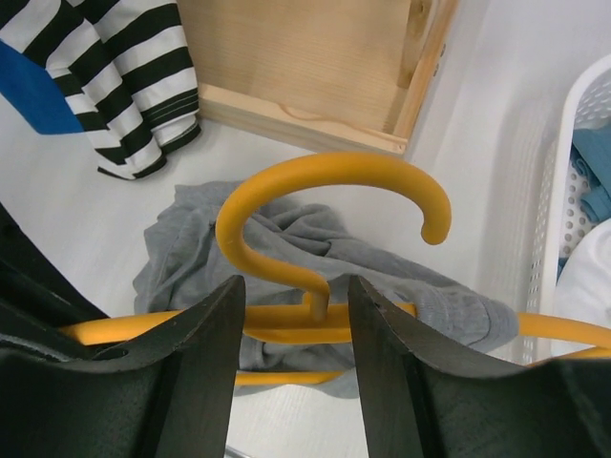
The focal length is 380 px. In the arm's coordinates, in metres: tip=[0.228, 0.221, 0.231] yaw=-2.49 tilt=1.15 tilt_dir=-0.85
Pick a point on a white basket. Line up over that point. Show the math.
White basket: at (571, 226)
Spot straight below the gripper: (295, 282)
Error right in the picture ≈ 0.221 m
Error up in the picture ≈ 0.077 m
Picture right, in the arm's axes = (cos(yaw), sin(yaw)) = (cos(-2.49), sin(-2.49)) = (-0.795, -0.606)
Picture up, in the arm's axes = (-sin(yaw), cos(yaw)) = (0.606, -0.795)
Move = error right × picture right + error up × picture up = 0.221 × (-0.795, -0.606) + 0.077 × (0.606, -0.795) = (-0.129, -0.195) m
New position = tip + move = (0.228, 0.221) + (-0.129, -0.195) = (0.099, 0.026) m
Distance to move = √((-0.129)² + (-0.195)²) = 0.234 m
Lined up before the move (within 0.02 m)? 0.234 ≥ 0.02, so no
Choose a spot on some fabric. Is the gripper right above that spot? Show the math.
Fabric: at (115, 54)
Spot straight below the gripper: (295, 282)
Error right in the picture ≈ -0.207 m
Error up in the picture ≈ 0.250 m
Picture right, in the arm's axes = (cos(yaw), sin(yaw)) = (cos(-2.49), sin(-2.49)) = (-0.795, -0.606)
Picture up, in the arm's axes = (-sin(yaw), cos(yaw)) = (0.606, -0.795)
Move = error right × picture right + error up × picture up = -0.207 × (-0.795, -0.606) + 0.250 × (0.606, -0.795) = (0.316, -0.073) m
New position = tip + move = (0.228, 0.221) + (0.316, -0.073) = (0.544, 0.148) m
Distance to move = √(0.316² + (-0.073)²) = 0.324 m
Lined up (within 0.02 m)? 0.324 ≥ 0.02, so no
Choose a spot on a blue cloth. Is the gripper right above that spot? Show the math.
Blue cloth: at (590, 152)
Spot straight below the gripper: (295, 282)
Error right in the picture ≈ 0.233 m
Error up in the picture ≈ 0.138 m
Picture right, in the arm's axes = (cos(yaw), sin(yaw)) = (cos(-2.49), sin(-2.49)) = (-0.795, -0.606)
Picture up, in the arm's axes = (-sin(yaw), cos(yaw)) = (0.606, -0.795)
Move = error right × picture right + error up × picture up = 0.233 × (-0.795, -0.606) + 0.138 × (0.606, -0.795) = (-0.102, -0.251) m
New position = tip + move = (0.228, 0.221) + (-0.102, -0.251) = (0.126, -0.030) m
Distance to move = √((-0.102)² + (-0.251)²) = 0.271 m
Lined up (within 0.02 m)? 0.271 ≥ 0.02, so no
